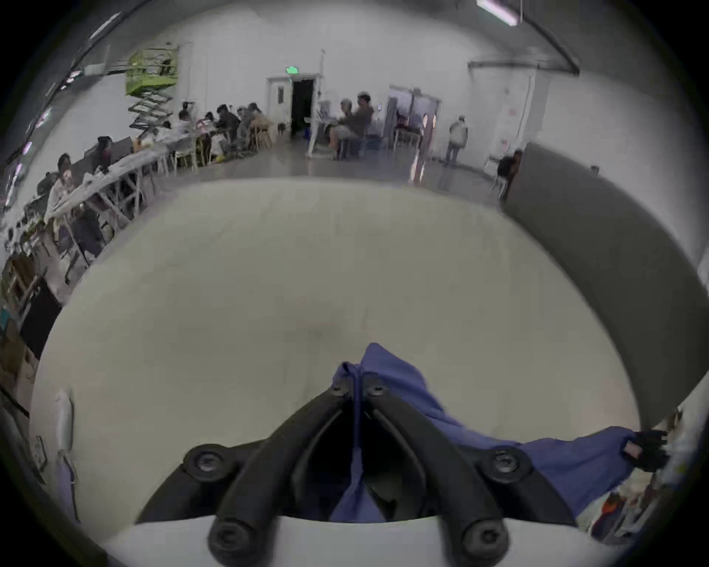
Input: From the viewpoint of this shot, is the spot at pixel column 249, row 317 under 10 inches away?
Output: No.
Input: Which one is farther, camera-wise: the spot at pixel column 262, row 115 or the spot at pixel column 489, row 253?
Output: spot at pixel column 262, row 115
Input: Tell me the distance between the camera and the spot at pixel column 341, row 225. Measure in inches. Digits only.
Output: 24.2
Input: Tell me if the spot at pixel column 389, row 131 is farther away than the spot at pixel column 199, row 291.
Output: Yes.
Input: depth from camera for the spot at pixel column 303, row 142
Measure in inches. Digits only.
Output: 193.8
